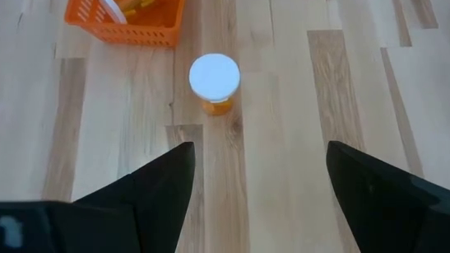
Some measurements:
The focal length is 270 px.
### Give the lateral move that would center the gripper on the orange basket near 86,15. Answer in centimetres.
Close to 17.7 centimetres left.

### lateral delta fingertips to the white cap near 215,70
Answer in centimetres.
About 3.3 centimetres left, I think.

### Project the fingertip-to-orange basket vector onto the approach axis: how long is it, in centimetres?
The orange basket: 20.5 centimetres.

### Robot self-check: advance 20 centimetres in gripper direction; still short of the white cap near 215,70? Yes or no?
no

